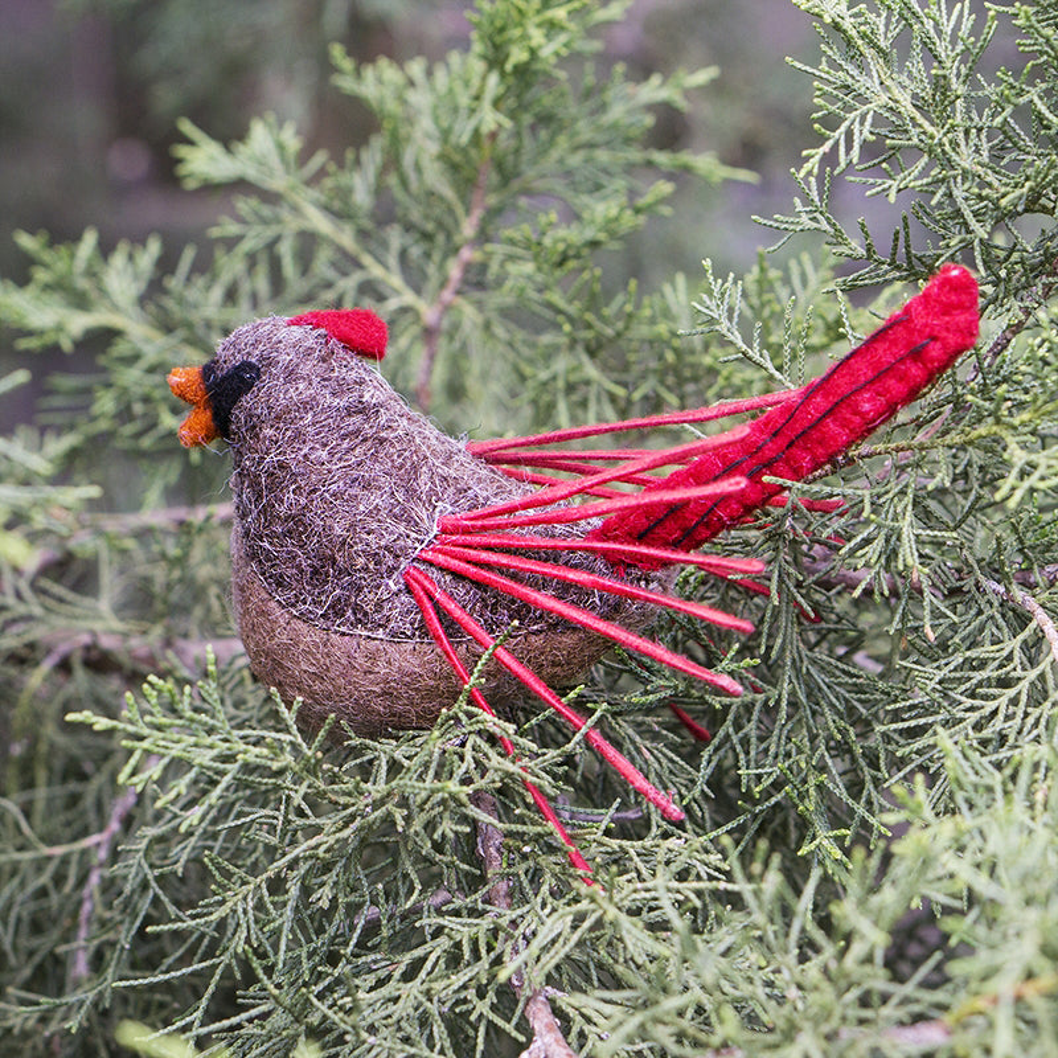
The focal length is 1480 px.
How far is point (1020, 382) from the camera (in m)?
0.24
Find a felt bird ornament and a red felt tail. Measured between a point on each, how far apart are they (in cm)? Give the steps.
Felt bird ornament: pixel (500, 517), depth ≈ 25.0 cm
Red felt tail: pixel (815, 418), depth ≈ 23.3 cm
Gap in the image plane ≈ 5.2 cm
Depth gap = 25.0 - 23.3 = 1.7 cm
Total distance = sqrt(gap in the image plane^2 + depth gap^2) = sqrt(5.2^2 + 1.7^2) = 5.5 cm
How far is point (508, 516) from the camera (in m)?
0.25
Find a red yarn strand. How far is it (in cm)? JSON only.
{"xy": [639, 423], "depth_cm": 26.1}
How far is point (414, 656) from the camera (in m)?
0.25
